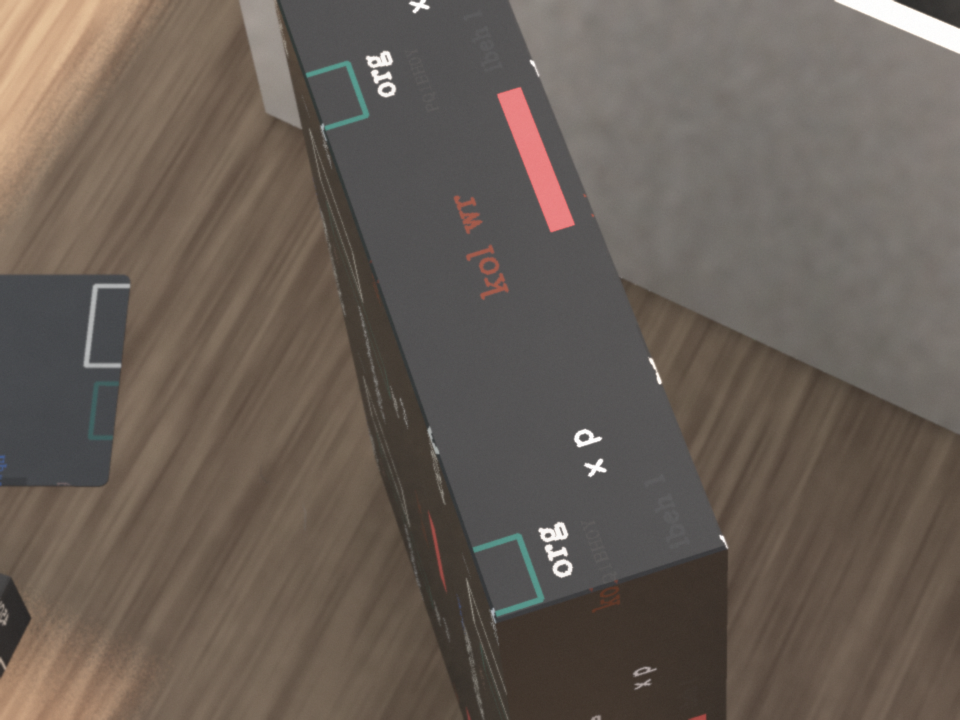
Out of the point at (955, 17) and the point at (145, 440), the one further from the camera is the point at (145, 440).
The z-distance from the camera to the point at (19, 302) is 108 cm.
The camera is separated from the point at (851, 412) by 104 cm.
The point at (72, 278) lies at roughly 109 cm from the camera.
